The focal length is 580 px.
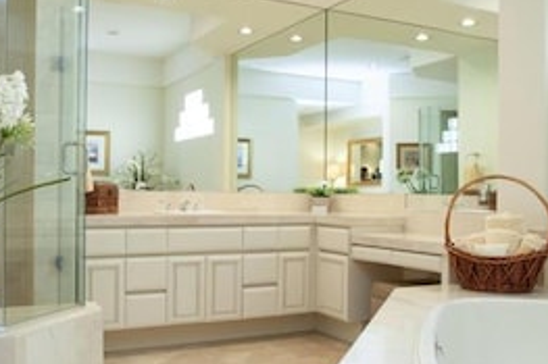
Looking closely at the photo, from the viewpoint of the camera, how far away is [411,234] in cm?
363

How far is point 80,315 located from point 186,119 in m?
1.95

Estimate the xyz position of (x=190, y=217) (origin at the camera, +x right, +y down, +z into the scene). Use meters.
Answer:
(-0.49, 0.21, 3.39)

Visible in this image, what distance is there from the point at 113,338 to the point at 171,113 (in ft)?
5.10

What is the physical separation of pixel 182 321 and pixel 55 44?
166 cm

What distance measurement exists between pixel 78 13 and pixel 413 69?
2.07 meters

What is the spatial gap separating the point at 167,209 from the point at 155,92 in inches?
31.9

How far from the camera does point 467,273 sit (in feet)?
8.09

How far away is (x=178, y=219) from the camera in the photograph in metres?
3.35

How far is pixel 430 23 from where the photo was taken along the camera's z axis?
368cm

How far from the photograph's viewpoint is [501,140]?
288cm

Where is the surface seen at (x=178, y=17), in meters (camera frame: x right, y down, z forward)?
(-0.67, -1.14, 4.11)

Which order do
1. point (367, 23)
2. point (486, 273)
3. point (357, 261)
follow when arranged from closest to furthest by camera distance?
point (486, 273) → point (357, 261) → point (367, 23)

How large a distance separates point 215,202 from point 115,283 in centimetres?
110

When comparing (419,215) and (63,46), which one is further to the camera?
(419,215)

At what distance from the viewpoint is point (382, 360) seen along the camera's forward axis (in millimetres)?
1506

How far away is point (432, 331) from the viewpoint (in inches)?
66.9

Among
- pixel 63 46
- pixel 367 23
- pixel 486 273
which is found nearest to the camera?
pixel 486 273

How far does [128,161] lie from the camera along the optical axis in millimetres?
3825

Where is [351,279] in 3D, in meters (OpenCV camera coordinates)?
(0.45, 0.58, 3.41)

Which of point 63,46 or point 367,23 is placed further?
point 367,23

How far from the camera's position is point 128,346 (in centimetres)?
343

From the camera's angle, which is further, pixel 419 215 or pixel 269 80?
pixel 269 80
